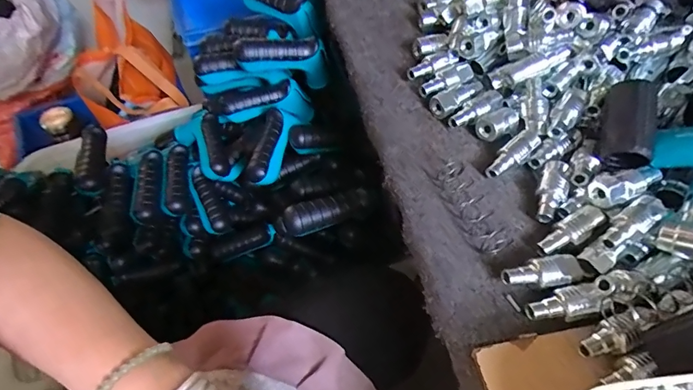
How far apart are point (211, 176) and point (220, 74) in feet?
0.481

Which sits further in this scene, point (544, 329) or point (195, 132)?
point (195, 132)

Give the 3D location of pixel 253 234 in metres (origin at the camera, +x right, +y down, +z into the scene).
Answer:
(-0.148, 0.063, 0.652)

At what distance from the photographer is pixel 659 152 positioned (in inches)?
13.23

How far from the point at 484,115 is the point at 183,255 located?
0.499 meters

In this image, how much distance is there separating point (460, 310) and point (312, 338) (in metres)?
0.170

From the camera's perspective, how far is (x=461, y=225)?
330 mm

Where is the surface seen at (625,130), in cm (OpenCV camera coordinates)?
(20.9, -4.8, 32.5)

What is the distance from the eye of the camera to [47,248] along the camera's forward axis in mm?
287

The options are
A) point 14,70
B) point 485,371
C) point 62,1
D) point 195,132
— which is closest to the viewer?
point 485,371

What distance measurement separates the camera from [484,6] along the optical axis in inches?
16.18

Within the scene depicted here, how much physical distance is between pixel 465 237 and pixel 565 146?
121 millimetres

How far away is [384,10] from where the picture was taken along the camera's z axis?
0.481 m

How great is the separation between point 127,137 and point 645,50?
797 mm

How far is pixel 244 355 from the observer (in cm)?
40.0

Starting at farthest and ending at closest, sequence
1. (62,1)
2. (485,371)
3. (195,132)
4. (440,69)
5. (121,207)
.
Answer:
(62,1)
(195,132)
(121,207)
(440,69)
(485,371)

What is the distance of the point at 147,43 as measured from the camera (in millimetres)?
996

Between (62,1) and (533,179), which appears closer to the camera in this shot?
(533,179)

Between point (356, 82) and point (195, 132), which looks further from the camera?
point (195, 132)

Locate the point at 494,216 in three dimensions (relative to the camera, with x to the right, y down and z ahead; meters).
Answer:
(0.116, 0.017, 0.334)

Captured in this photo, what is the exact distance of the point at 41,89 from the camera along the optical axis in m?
1.106

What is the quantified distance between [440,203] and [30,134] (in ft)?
4.078

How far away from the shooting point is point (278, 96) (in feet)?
1.969
